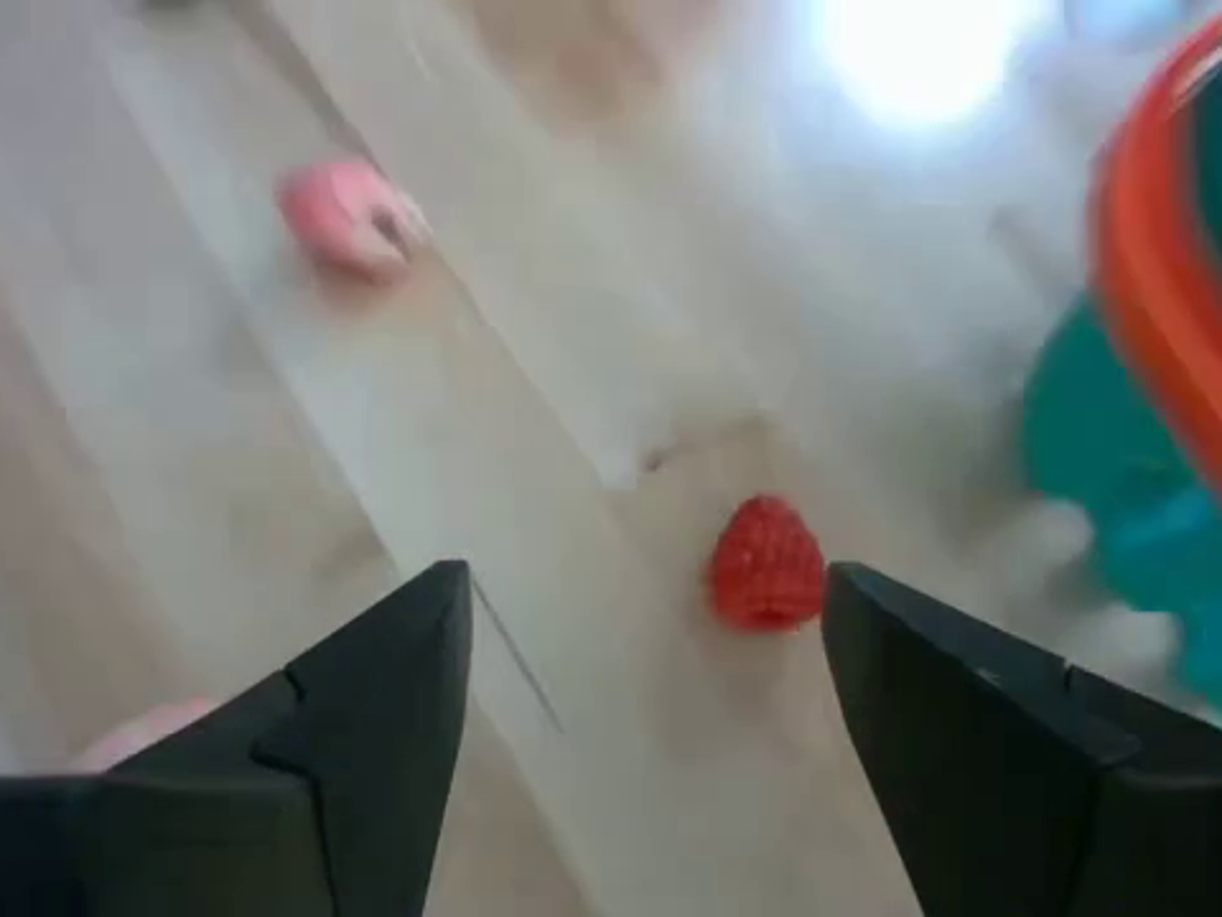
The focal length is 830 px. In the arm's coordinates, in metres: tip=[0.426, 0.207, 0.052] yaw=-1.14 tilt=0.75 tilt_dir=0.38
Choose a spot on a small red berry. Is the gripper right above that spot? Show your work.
Small red berry: pixel (767, 561)
Going straight down, the gripper lands at: (627, 671)
Error right in the picture: about 0.026 m
Error up in the picture: about 0.019 m
Picture right, in the arm's axes = (cos(yaw), sin(yaw)) = (cos(-1.14), sin(-1.14)) = (0.418, -0.909)
Picture up, in the arm's axes = (-sin(yaw), cos(yaw)) = (0.909, 0.418)
Move = error right * picture right + error up * picture up = 0.026 * (0.418, -0.909) + 0.019 * (0.909, 0.418) = (0.028, -0.016) m
Target = tip + move = (0.426, 0.207) + (0.028, -0.016) = (0.454, 0.191) m
Distance to move = sqrt(0.028^2 + (-0.016)^2) = 0.032 m
Lined up (within 0.02 m)? 0.032 >= 0.02, so no
